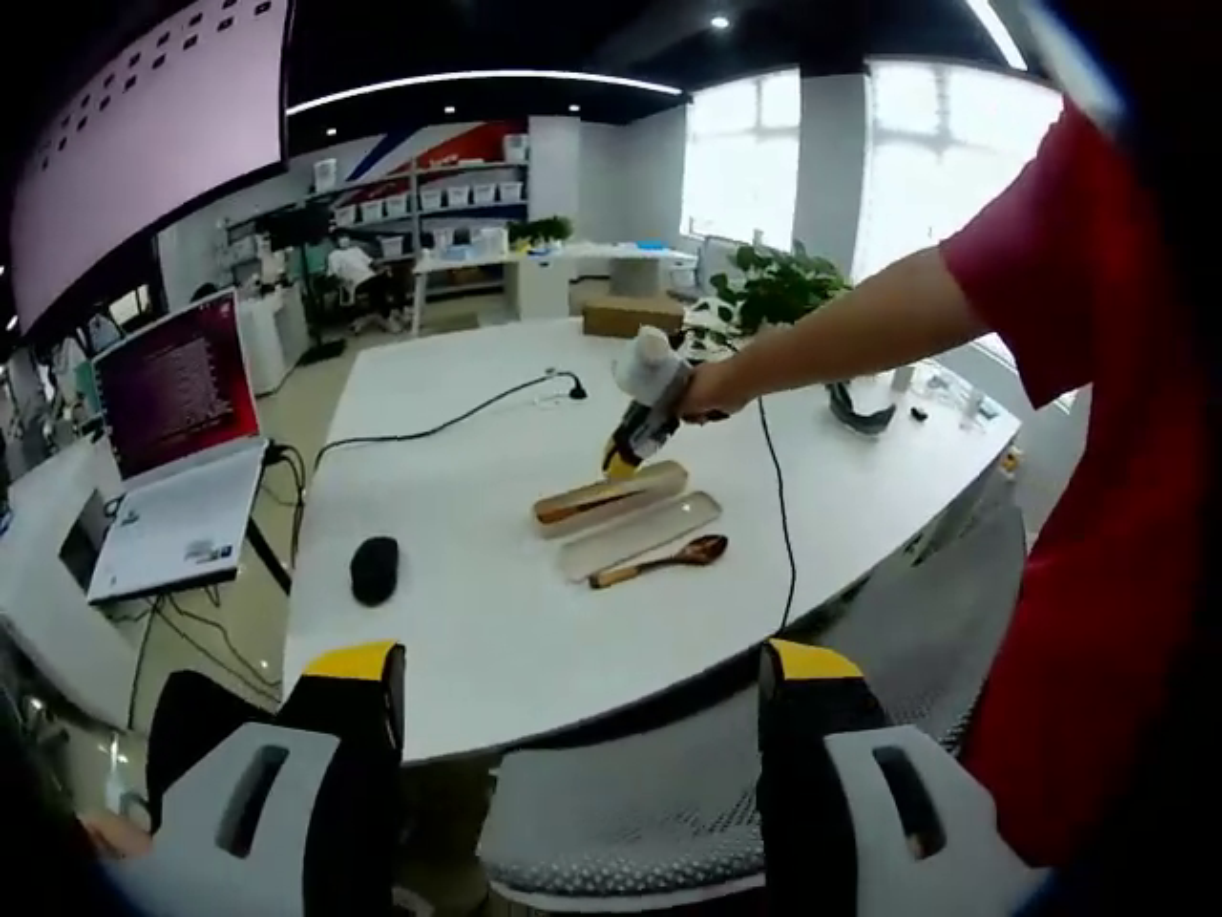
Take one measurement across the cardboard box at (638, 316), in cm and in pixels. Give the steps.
Actual span ≈ 29.3 cm
Endpoints: (582, 318), (682, 315)
Span in the image = √((682 - 582)² + (318 - 315)²) = 100 px
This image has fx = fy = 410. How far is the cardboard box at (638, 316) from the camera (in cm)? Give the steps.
Depth = focal length × actual span / span in the image = 410 × 29.3 / 100 = 120.1 cm
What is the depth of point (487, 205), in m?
4.629
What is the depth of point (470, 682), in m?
0.345
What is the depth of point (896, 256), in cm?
186.3
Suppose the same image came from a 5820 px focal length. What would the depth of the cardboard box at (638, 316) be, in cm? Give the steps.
Depth = focal length × actual span / span in the image = 5820 × 29.3 / 100 = 1705.3 cm
